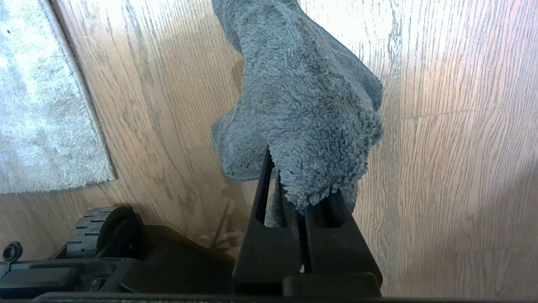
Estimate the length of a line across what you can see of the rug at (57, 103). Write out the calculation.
True size ≈ 28.8 cm
Opposite edges: (57, 21), (57, 190)
Size in the image = 190 − 21 = 169 px
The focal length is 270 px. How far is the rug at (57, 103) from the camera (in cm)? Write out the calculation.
Depth = focal length × true size / size in the image = 270 × 28.8 / 169 = 46.0 cm
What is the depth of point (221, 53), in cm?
42.9
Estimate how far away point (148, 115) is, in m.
0.47
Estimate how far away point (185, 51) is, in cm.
42.8
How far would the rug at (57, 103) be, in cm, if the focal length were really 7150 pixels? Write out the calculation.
Depth = focal length × true size / size in the image = 7150 × 28.8 / 169 = 1218.5 cm
